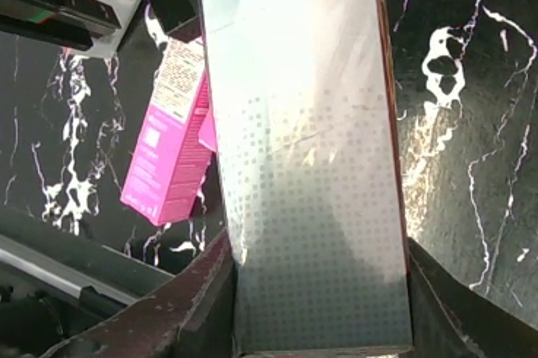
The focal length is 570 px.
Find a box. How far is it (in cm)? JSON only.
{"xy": [296, 111], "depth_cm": 12.2}
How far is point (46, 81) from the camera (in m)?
0.480
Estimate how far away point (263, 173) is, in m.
0.122
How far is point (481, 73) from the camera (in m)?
0.309
